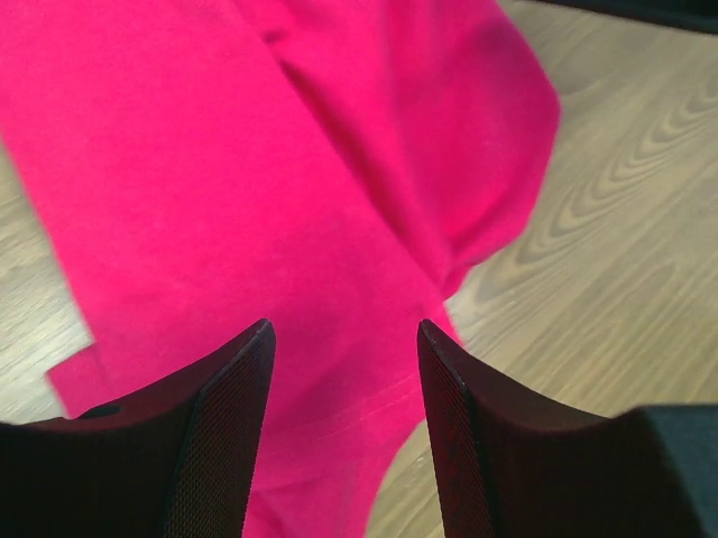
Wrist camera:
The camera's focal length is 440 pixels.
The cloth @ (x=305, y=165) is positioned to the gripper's left.
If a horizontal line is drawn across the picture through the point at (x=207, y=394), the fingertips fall above it.
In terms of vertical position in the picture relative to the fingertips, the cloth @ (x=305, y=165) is further up.
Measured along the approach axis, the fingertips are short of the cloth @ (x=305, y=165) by 8 centimeters.
